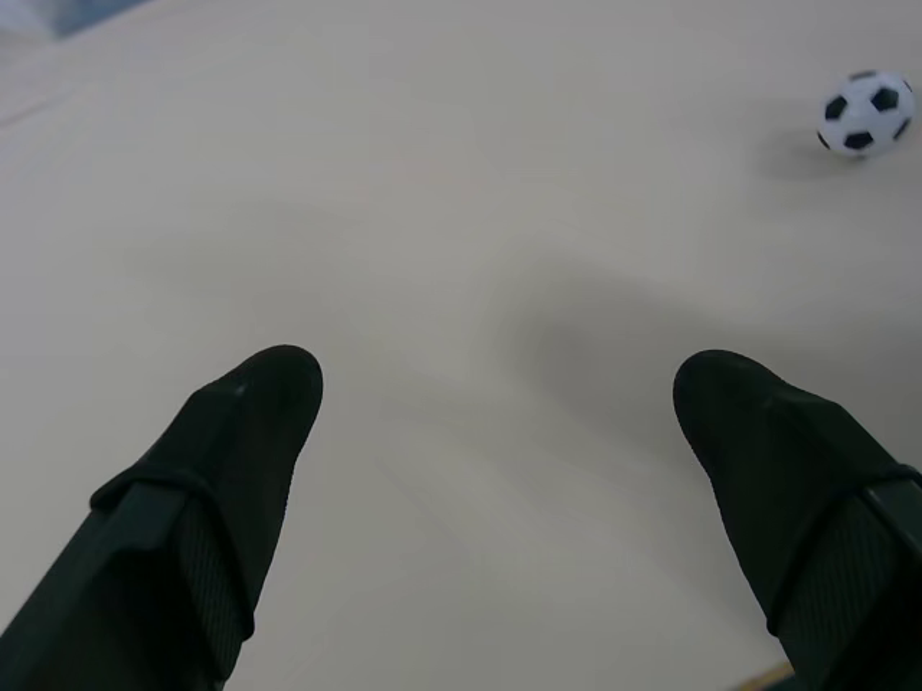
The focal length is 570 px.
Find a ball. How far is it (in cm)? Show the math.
Pixel: (866, 113)
Opposite edges: (839, 90), (896, 141)
Size in pixels = sqrt((896 - 839)**2 + (141 - 90)**2) = 76 px
Real size ~ 2.2 cm
Depth = focal length * real size / size in pixels = 570 * 2.2 / 76 = 16.5 cm
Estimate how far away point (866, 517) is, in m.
0.061
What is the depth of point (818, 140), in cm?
16.9
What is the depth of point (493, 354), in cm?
16.5
